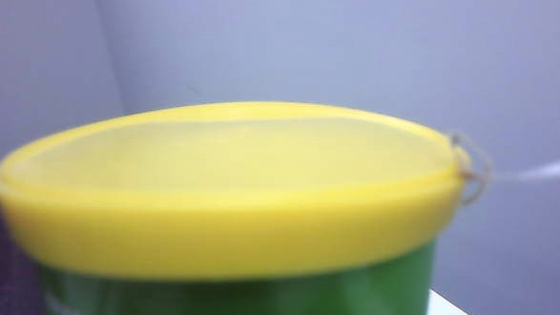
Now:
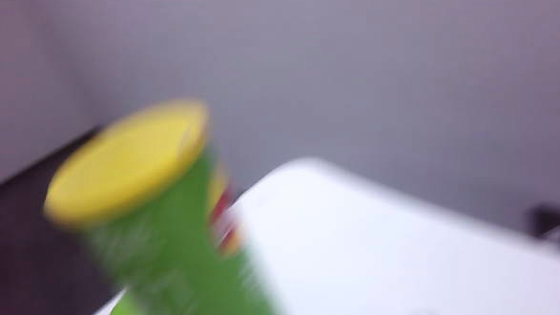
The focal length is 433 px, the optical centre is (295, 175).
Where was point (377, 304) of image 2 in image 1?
out of view
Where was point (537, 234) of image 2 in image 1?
out of view
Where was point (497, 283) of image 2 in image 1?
out of view
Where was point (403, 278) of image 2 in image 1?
out of view
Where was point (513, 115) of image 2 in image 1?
out of view
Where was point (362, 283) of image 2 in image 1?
out of view
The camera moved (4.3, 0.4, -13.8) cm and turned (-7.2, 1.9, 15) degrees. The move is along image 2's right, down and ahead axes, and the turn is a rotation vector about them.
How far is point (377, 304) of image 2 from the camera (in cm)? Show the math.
In image 1: out of view, so can't triangulate
Estimated depth ≈ 34.6 cm
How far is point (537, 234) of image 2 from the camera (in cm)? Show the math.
In image 1: out of view, so can't triangulate
Estimated depth ≈ 77.7 cm
